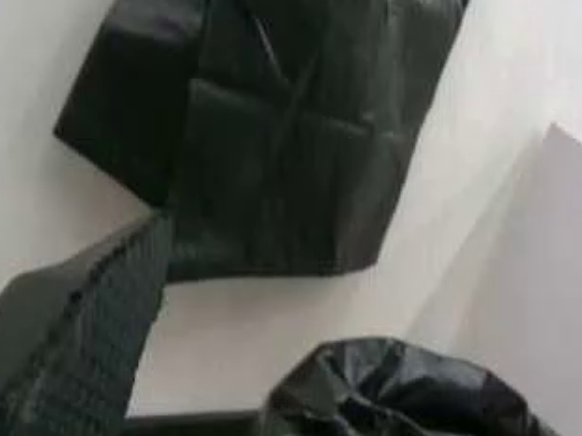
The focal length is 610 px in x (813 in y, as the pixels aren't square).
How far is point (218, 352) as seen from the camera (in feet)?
1.98

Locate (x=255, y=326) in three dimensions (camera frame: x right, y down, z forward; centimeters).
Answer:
(-3.3, 8.2, 61.5)

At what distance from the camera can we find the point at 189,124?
0.42 m

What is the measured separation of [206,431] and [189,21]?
1.148ft

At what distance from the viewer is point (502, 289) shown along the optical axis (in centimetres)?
81.0

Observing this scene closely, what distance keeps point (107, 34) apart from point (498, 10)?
1.303 ft

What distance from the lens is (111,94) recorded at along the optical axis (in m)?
0.43

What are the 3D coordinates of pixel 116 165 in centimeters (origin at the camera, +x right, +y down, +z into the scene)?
(-11.9, -2.7, 44.0)

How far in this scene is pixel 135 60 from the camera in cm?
42.7

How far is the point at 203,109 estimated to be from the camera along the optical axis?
0.42 m

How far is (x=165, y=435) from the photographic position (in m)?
0.62

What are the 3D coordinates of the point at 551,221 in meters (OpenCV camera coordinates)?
(0.343, 0.004, 0.763)

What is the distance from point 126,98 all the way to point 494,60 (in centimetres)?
40.0

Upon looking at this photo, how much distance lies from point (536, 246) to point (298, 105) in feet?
1.49

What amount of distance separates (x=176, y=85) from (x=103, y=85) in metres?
0.05

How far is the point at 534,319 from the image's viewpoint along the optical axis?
77.1 centimetres

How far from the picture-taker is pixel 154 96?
0.43m
